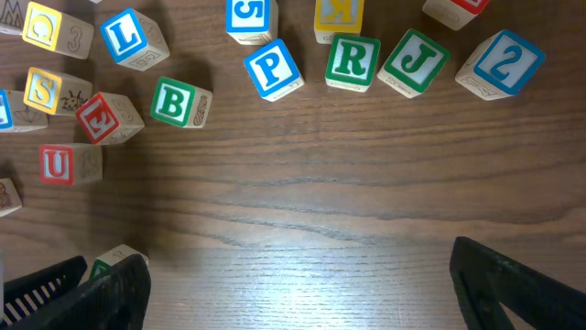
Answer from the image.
Distance from point (515,216) to point (110,130)? Report lengths in cm. A rough figure will do. Leave out the unit.
30
Distance from point (288,177) to point (455,258)? Report lengths in cm. A rough figure will do. Leave out the unit.
15
Distance from point (500,275) to point (24,112)? Report lengths in cm. A rough figure will do. Leave out the unit.
33
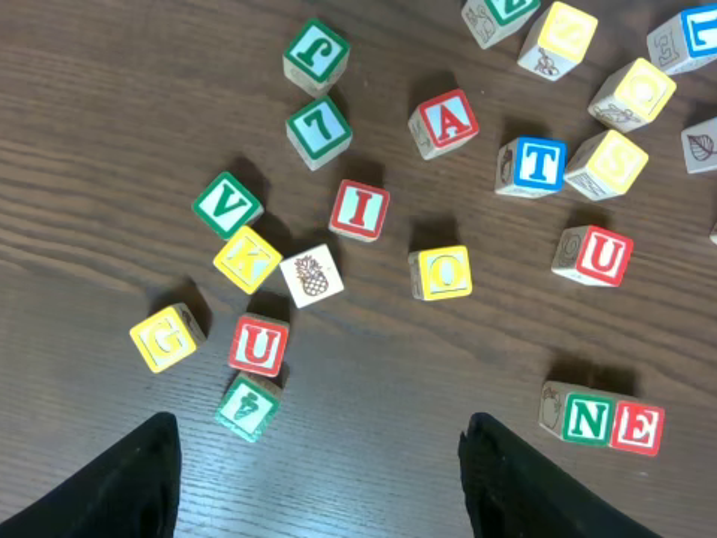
Distance from point (430,356) to point (136,336)? Report lengths in cm. A rough figure will do. Leave out the unit.
18
Distance from point (126,323) to point (232,462)? Report lengths in cm. A rough figure will do. Leave out the unit.
11
Distance from point (66,69) to point (545,275)? Report lengths in cm. A rough figure will do. Leave out the unit.
34
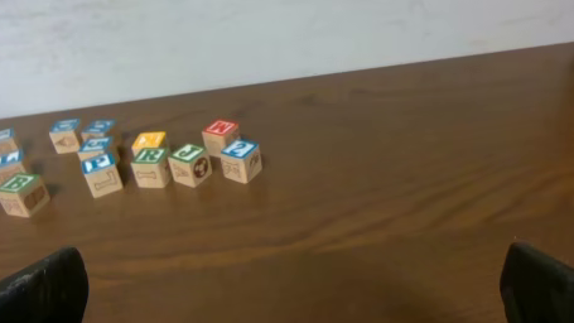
Distance from point (524,316) to point (292,99)? Report lengths in cm. A rough figure will do. Leave out the unit.
49
Distance from point (44,24) to point (279,0)? Report lengths in cm. A rough figure will do. Leave out the unit.
32
Distance from point (520,220) to point (270,236)? Report lengths in cm. A rough figure will do. Leave out the unit.
20
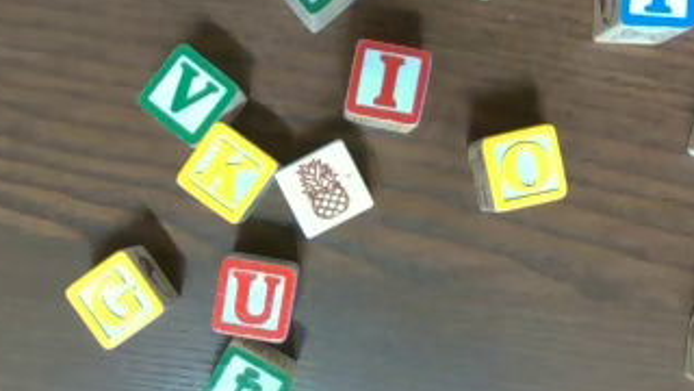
Distance from point (103,85) to point (606,137)? Report lengths in cm. A rough figure will do. Leave out the unit.
22
Distance from point (50,307) to point (5,40)? Report lengths in cm. A rough figure will do. Leave out the unit.
12
Distance from point (532,381) to point (356,3)? Report lengths in cm. A rough figure will do. Leave out the unit.
18
